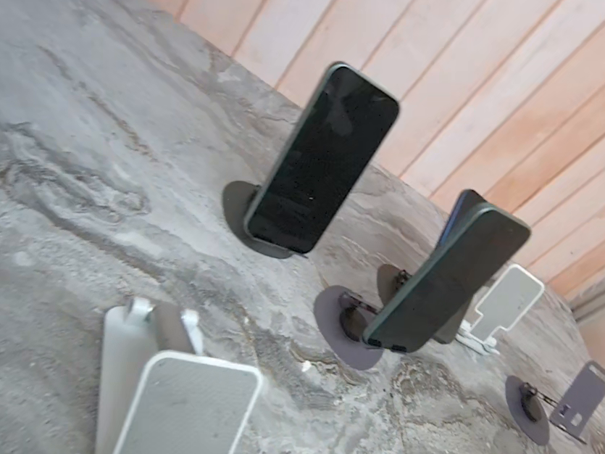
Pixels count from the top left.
Would a gripper entering from the right border of the photo reach the white stand seen at (177,399) sooner than one entering from the left border? no
Scanning the photo from its right edge to its left, does the centre come before or after the white stand seen at (177,399)? before
